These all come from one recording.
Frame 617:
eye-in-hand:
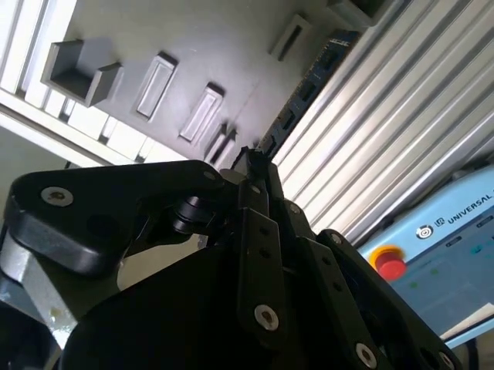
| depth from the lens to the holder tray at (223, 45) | 0.254 m |
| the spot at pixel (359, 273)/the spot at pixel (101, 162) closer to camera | the spot at pixel (359, 273) |
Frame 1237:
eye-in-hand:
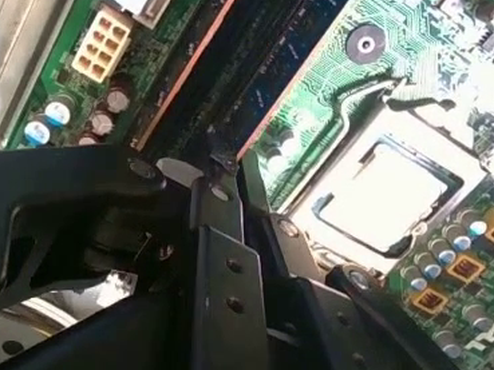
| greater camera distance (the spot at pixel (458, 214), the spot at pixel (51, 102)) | the spot at pixel (458, 214) |
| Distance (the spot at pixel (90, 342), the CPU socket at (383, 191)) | 0.133 m |
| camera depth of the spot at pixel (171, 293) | 0.090 m |
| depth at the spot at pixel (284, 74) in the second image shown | 0.140 m |
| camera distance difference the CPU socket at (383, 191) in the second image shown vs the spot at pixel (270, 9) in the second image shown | 0.032 m |
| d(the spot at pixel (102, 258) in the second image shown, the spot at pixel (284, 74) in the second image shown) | 0.068 m |
